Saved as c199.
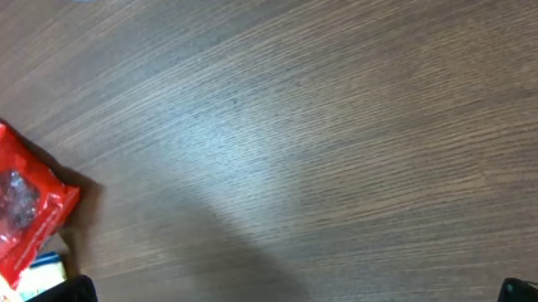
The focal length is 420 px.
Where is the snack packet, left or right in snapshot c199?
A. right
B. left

B

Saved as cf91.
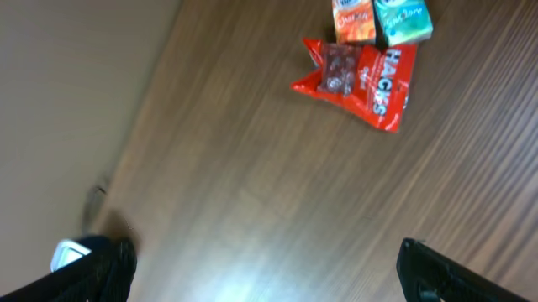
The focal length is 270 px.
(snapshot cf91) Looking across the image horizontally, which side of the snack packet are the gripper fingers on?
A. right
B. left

B

